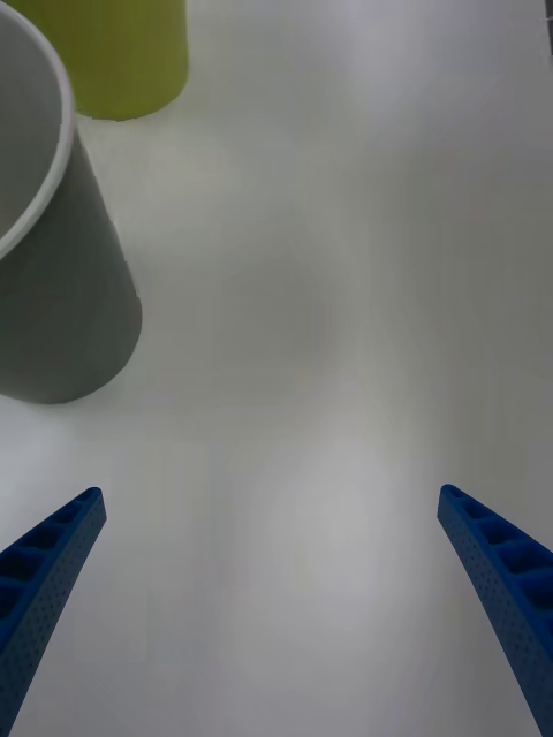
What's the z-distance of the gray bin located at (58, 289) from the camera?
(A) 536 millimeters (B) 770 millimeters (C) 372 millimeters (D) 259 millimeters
(D) 259 millimeters
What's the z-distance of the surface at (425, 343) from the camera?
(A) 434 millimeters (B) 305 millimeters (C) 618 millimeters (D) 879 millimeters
(A) 434 millimeters
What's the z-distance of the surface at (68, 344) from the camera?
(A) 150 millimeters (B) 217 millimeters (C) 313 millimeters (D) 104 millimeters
(C) 313 millimeters
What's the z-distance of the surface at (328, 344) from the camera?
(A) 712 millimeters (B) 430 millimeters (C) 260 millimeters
(B) 430 millimeters
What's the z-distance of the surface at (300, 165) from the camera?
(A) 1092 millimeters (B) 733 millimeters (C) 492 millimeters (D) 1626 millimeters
(C) 492 millimeters
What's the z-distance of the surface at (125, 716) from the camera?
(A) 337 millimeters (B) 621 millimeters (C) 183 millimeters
(A) 337 millimeters
